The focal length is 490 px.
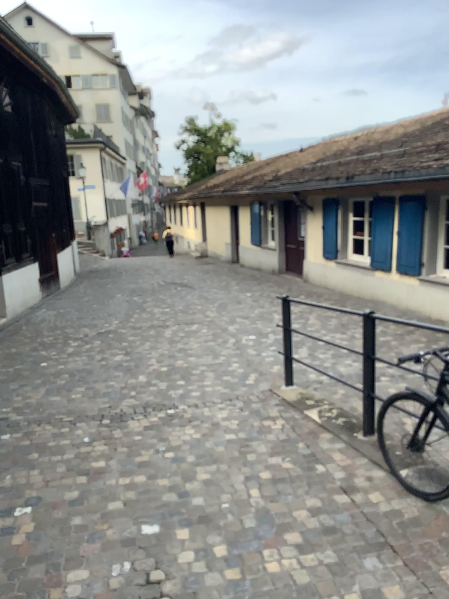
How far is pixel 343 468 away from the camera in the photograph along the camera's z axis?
10.9ft

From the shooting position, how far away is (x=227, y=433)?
158 inches

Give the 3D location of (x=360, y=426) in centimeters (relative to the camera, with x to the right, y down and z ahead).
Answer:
(109, 106, 391)

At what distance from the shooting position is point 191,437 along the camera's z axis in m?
3.94

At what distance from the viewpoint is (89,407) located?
185 inches

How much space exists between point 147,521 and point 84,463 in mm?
940

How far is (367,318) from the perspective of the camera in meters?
3.52

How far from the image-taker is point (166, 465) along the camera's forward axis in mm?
3471

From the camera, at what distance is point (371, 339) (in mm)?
3559

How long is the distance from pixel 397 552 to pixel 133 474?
1737 mm

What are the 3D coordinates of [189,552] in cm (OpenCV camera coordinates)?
(-17, 132, 251)

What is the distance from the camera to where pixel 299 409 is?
4.47 meters

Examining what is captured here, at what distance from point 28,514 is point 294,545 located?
157 cm

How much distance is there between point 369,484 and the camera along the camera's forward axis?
3.10m

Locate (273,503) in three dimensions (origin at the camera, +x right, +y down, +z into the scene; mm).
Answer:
(301, 1260, 2943)
